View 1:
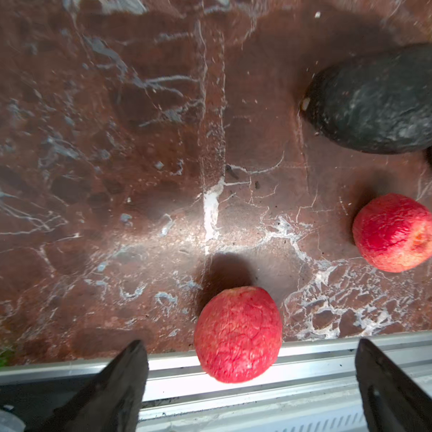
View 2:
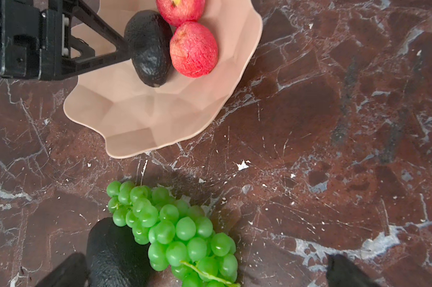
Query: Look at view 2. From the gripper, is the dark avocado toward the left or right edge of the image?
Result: Left.
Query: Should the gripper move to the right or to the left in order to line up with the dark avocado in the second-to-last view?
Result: Right.
